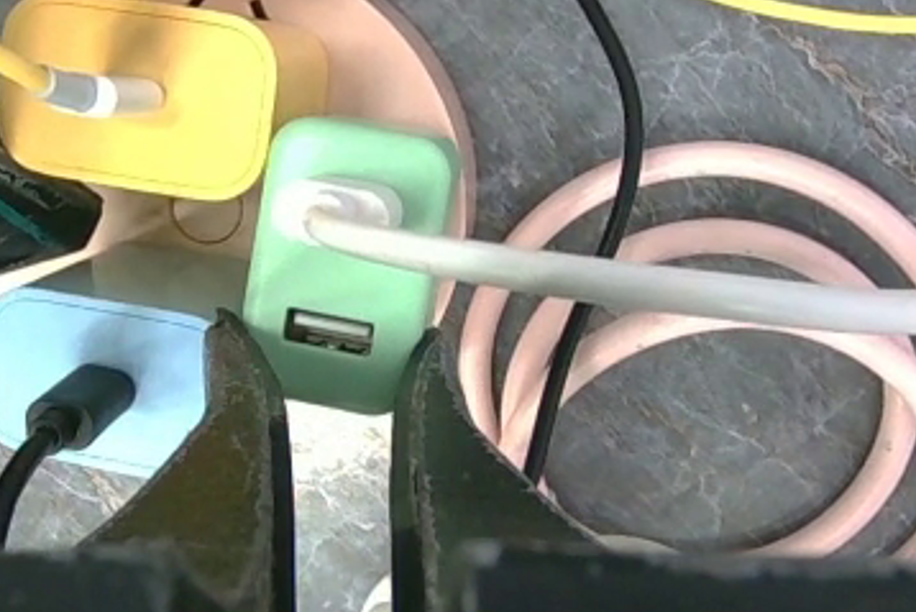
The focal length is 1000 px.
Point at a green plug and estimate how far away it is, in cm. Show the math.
Pixel: (336, 321)
Edges: (254, 247), (435, 281)
Span in the image = sqrt((435 - 254)^2 + (281 - 247)^2) = 184 px
Actual span ≈ 2.5 cm
Distance from the camera = focal length * actual span / span in the image = 1000 * 2.5 / 184 = 13.6 cm
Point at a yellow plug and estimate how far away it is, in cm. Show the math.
Pixel: (234, 78)
Edges: (145, 190), (172, 7)
Span in the image = sqrt((172 - 145)^2 + (190 - 7)^2) = 185 px
Actual span ≈ 2.7 cm
Distance from the camera = focal length * actual span / span in the image = 1000 * 2.7 / 185 = 14.6 cm
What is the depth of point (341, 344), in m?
0.135
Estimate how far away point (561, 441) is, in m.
0.221
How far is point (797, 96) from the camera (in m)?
0.201
